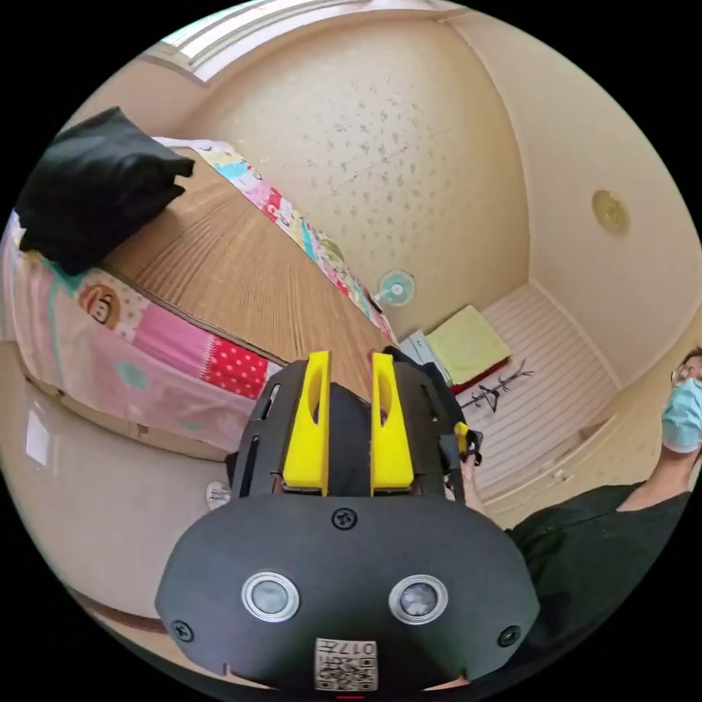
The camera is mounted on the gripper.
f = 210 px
the spot at pixel (382,209) depth estimate: 1.67 meters
the spot at pixel (464,314) depth estimate: 3.02 meters
the spot at pixel (399,259) depth estimate: 2.17 meters
the spot at pixel (423,227) depth estimate: 1.90 meters
the spot at pixel (405,339) depth estimate: 3.28 meters
